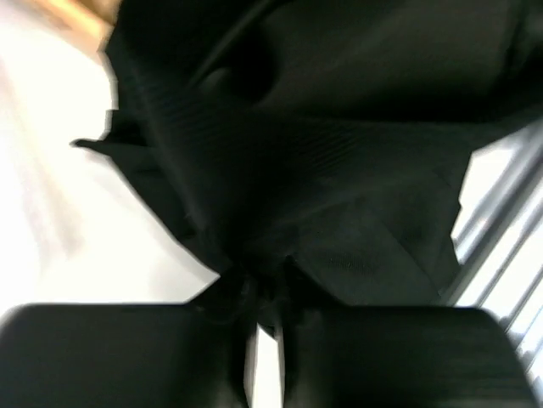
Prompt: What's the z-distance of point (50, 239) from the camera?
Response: The estimated depth of point (50, 239) from the camera is 10.6 in.

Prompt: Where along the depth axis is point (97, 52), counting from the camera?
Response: The depth of point (97, 52) is 11.3 in.

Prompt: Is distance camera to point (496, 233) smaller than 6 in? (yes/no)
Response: No.

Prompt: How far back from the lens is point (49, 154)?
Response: The camera sees point (49, 154) at a depth of 10.9 in.

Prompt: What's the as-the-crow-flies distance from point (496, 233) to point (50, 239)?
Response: Measured in 3D, the distance from point (496, 233) to point (50, 239) is 15.1 in.

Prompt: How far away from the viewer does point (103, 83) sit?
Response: Looking through the camera, point (103, 83) is about 11.4 in away.

